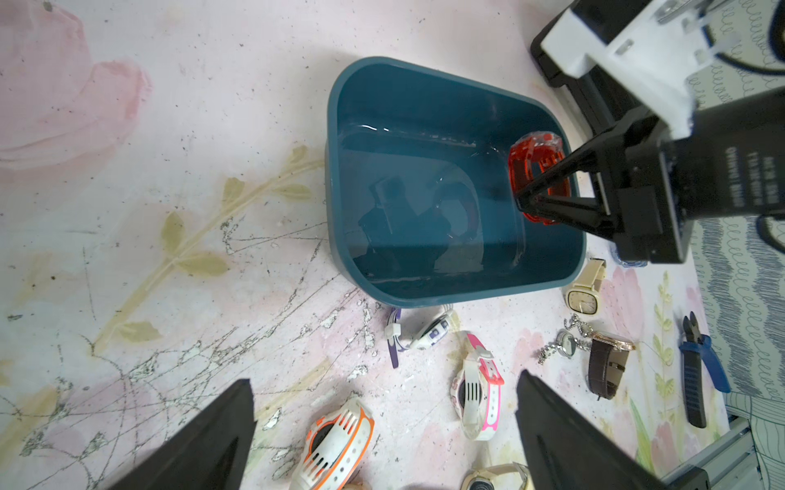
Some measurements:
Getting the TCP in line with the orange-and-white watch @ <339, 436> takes thirty-two millimetres left and one hundred four millimetres down.
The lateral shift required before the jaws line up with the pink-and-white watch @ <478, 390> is seventy-seven millimetres right.
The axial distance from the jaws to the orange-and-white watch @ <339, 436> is forty-five millimetres.
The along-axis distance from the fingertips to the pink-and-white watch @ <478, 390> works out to eighty-nine millimetres.
